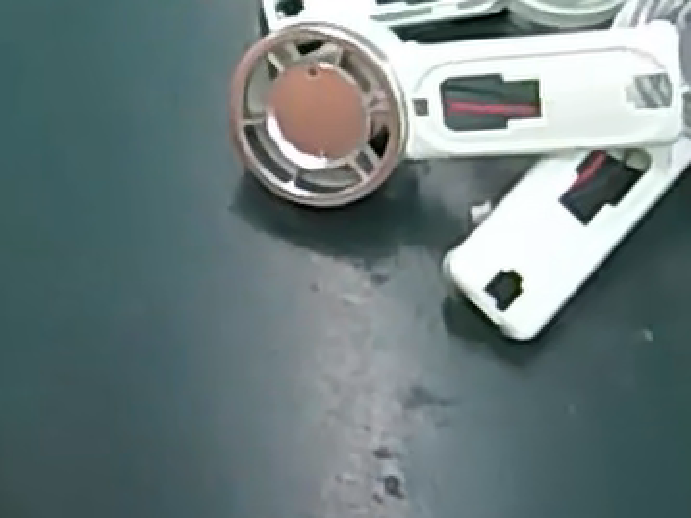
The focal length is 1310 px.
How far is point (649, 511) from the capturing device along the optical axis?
0.275m

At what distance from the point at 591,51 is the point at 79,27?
133mm

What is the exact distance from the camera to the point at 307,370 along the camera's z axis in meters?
0.286

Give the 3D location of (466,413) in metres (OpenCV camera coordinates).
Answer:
(0.026, 0.033, 0.284)

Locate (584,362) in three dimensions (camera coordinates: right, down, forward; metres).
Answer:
(0.052, 0.023, 0.288)

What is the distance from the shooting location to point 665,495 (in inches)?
10.88

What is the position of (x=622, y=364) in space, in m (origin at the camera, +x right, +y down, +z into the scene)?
(0.060, 0.023, 0.288)

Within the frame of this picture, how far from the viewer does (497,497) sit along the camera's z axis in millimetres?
276

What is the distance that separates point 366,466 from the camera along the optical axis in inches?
10.94

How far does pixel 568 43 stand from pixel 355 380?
8.4cm

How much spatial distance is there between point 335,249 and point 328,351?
0.097 ft

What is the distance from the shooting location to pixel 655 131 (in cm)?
26.5

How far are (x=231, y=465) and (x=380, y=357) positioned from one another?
40 millimetres

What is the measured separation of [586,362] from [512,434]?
23 millimetres

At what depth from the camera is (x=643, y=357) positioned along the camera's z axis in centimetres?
28.9

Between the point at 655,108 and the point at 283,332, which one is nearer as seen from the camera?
the point at 655,108

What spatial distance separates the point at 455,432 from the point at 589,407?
29mm

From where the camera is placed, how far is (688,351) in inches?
11.39

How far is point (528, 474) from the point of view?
27.8cm
